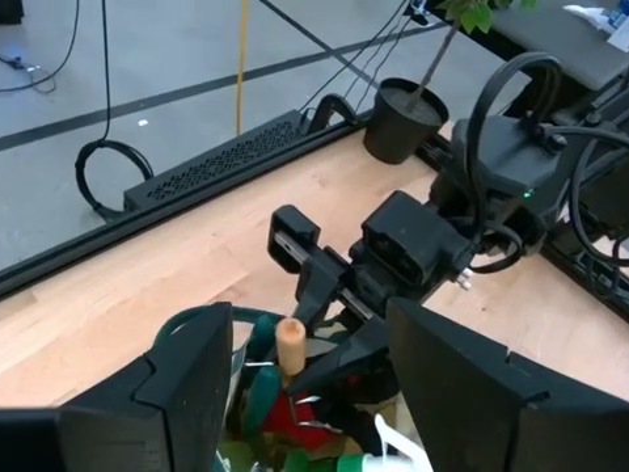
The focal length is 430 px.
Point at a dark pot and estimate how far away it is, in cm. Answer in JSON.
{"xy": [399, 130], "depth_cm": 66.0}
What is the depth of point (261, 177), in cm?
61.2
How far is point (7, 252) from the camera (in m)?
1.346
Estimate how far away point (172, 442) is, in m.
0.062
